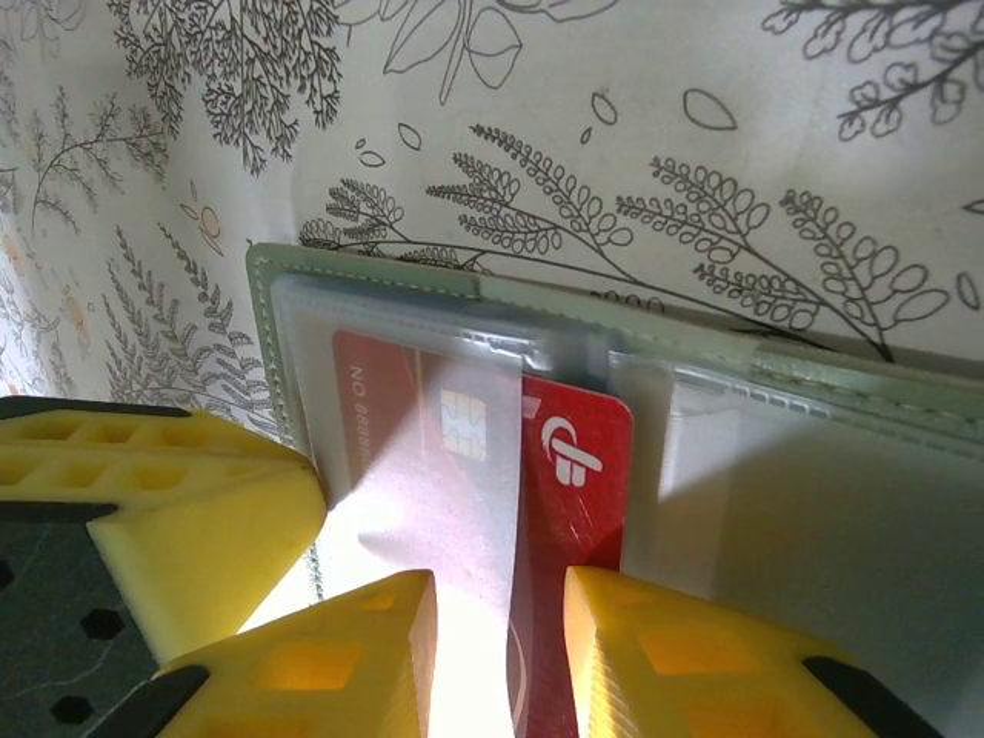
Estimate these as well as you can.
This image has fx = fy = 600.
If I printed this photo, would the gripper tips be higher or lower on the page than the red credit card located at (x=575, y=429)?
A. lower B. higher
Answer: A
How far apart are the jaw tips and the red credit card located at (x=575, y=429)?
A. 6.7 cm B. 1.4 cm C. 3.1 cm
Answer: C
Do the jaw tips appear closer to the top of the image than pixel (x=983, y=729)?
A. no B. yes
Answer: B
